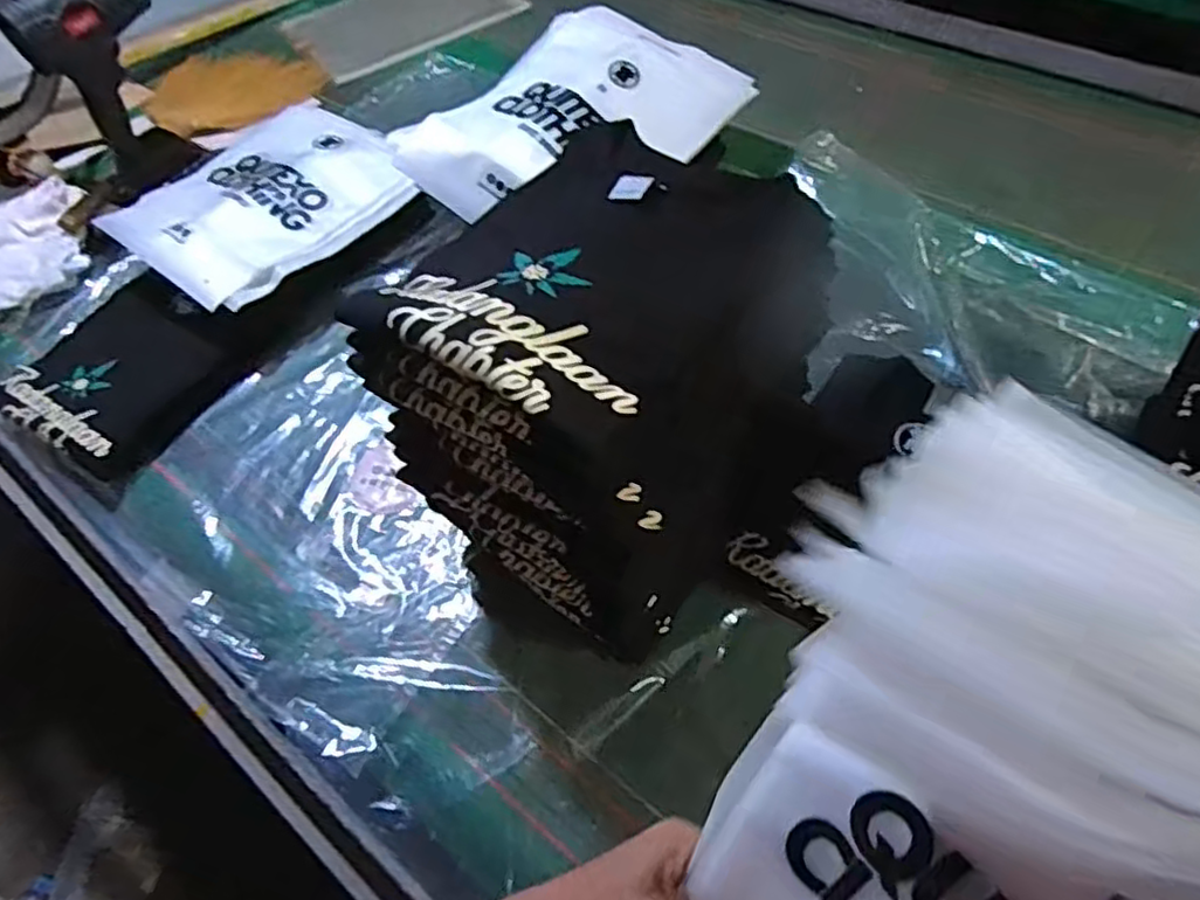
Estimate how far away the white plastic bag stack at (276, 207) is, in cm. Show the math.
Endpoints: (156, 272), (383, 137)
Real span ≈ 32.5 cm
Span in the image = sqrt((383 - 156)^2 + (272 - 137)^2) = 264 px
Focal length ≈ 760 px
Distance from the camera = focal length * real span / span in the image = 760 * 32.5 / 264 = 93.6 cm
